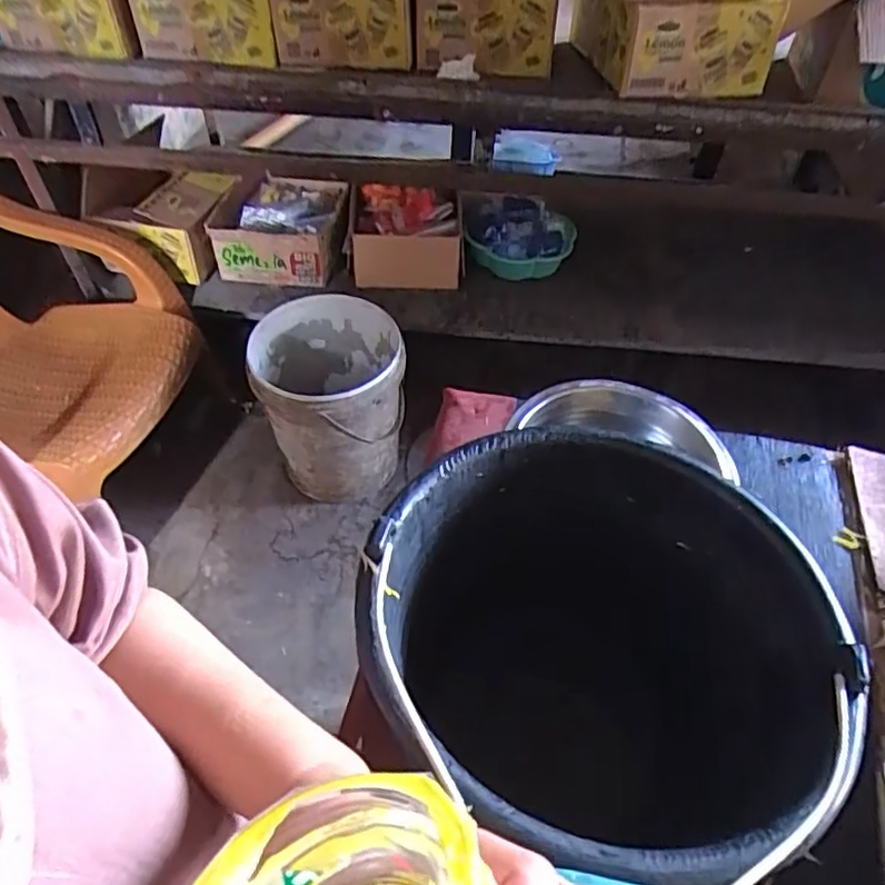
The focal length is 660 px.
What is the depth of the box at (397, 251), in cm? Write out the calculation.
Endpoints: (350, 238), (461, 238)
Real size ≈ 25.6 cm
Size in pixels = 461 - 350 = 111 px
Depth = focal length × real size / size in pixels = 660 × 25.6 / 111 = 152.2 cm
